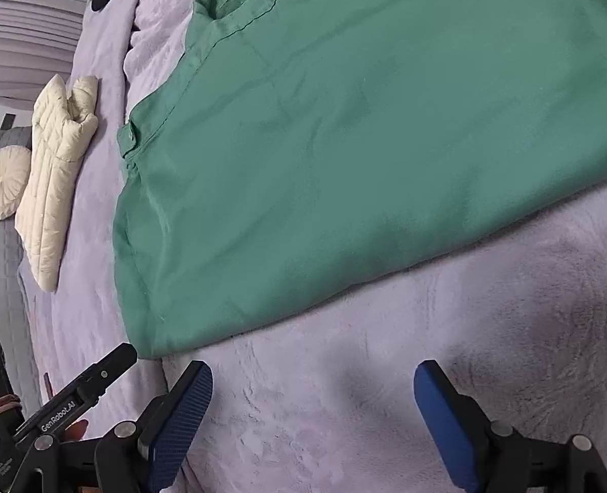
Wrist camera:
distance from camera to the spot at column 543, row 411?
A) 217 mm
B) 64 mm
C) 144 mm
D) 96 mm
D
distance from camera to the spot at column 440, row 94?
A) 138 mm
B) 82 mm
A
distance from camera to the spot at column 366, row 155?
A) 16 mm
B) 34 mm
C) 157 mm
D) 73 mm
C
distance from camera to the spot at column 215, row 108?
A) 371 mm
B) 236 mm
B
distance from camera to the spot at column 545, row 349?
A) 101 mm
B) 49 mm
A
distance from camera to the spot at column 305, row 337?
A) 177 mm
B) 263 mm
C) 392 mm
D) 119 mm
A
